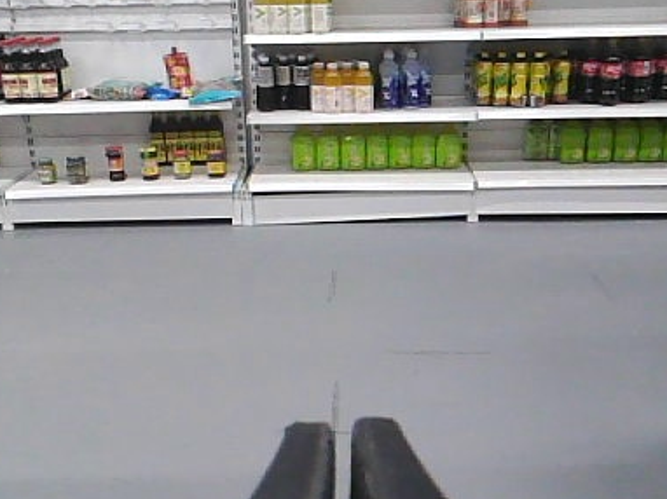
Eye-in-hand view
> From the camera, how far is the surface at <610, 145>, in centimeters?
Its depth is about 345.9 cm.
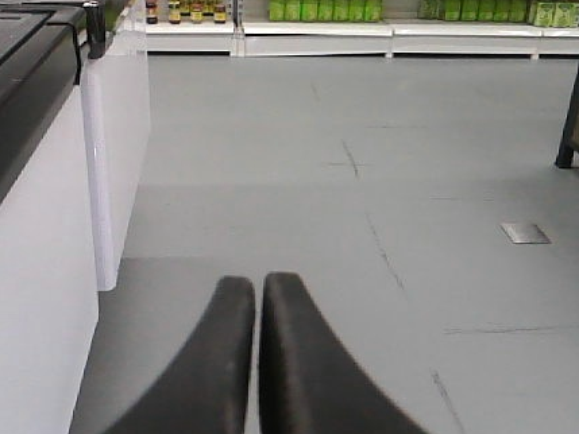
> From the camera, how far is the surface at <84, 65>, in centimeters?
Its depth is about 94.3 cm.
